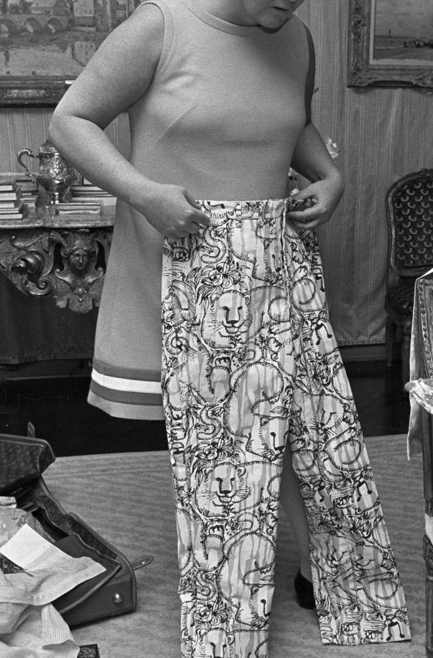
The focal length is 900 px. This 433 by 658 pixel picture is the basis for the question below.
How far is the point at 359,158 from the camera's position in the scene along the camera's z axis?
5.32m

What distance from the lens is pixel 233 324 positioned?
2348 millimetres

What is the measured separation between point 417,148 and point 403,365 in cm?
137

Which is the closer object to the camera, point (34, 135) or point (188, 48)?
point (188, 48)

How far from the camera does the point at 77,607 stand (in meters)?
2.69

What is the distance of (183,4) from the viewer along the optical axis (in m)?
2.21

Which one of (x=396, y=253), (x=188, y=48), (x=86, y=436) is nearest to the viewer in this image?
(x=188, y=48)

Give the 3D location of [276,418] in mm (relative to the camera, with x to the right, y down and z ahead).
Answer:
(159, 237, 2397)

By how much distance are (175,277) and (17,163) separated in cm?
294

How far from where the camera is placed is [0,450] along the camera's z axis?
3.18m

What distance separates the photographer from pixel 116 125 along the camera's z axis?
198 inches

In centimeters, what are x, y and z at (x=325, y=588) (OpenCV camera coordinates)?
(31, 74, 261)

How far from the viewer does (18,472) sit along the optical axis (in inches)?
122

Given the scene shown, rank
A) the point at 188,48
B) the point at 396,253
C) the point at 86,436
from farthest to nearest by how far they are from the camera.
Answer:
the point at 396,253
the point at 86,436
the point at 188,48

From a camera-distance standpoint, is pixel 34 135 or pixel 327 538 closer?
pixel 327 538

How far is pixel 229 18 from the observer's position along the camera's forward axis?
2215 millimetres

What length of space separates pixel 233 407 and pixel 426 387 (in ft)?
1.65

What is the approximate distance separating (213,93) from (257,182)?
27 centimetres

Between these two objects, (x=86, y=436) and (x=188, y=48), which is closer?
(x=188, y=48)

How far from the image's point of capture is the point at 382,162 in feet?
17.6

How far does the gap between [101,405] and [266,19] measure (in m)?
1.13

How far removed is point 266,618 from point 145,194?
1155mm

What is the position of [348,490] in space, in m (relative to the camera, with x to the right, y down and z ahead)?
(0.37, 0.45, 2.50)
